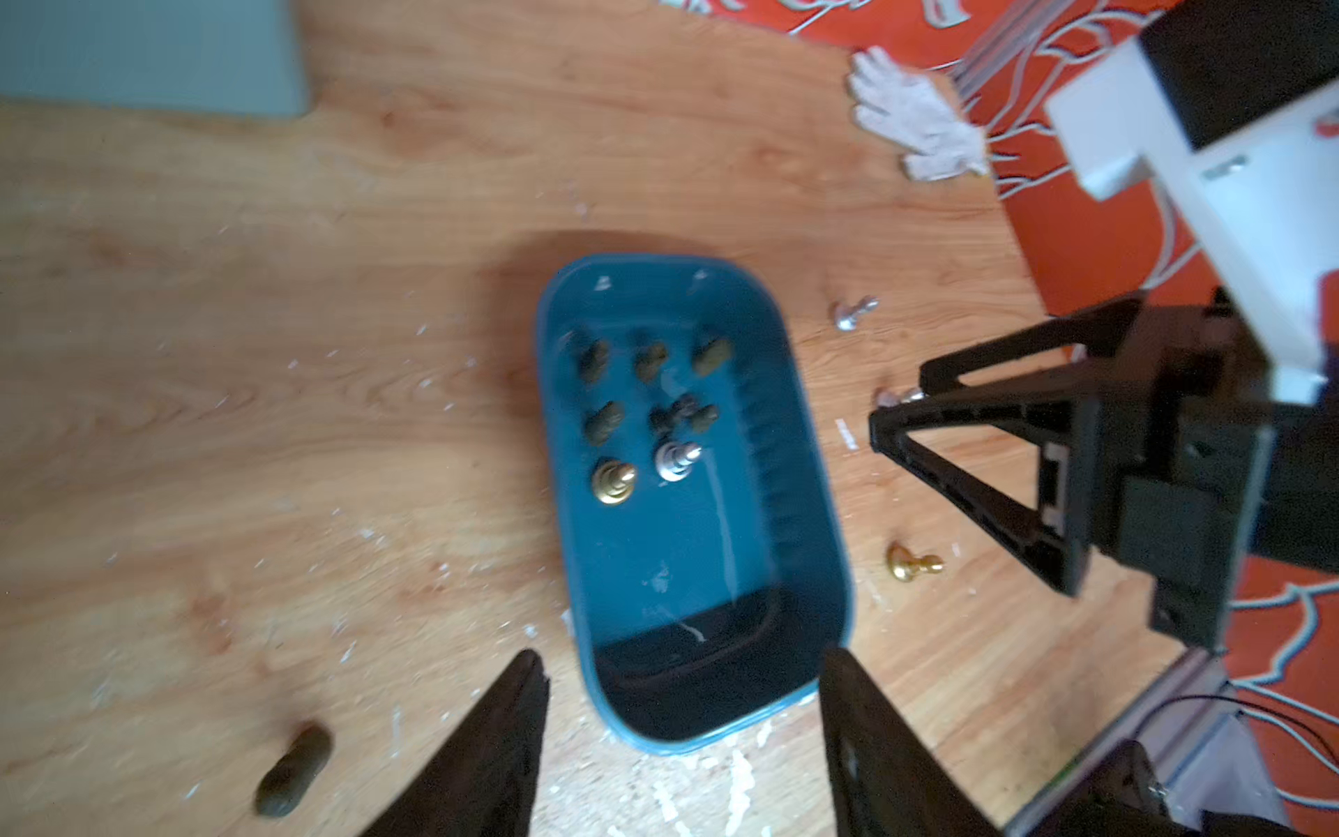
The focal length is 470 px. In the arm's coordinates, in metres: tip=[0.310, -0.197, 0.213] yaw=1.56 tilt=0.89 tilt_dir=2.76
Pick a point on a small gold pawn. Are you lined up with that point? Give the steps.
Small gold pawn: at (904, 565)
Spot straight below the gripper: (534, 615)
Offset right in the picture: about 0.278 m
Offset up in the picture: about 0.028 m
Picture right, in the arm's axes = (cos(yaw), sin(yaw)) = (cos(1.56), sin(1.56)) = (0.011, 1.000)
Picture up, in the arm's axes = (-sin(yaw), cos(yaw)) = (-1.000, 0.011)
Move = offset right * picture right + offset up * picture up = 0.278 * (0.011, 1.000) + 0.028 * (-1.000, 0.011) = (-0.025, 0.278) m
New position = tip + move = (0.310, -0.197) + (-0.025, 0.278) = (0.285, 0.081) m
Length of the move = sqrt((-0.025)^2 + 0.278^2) = 0.279 m
Lined up (within 0.02 m)? 0.279 >= 0.02, so no
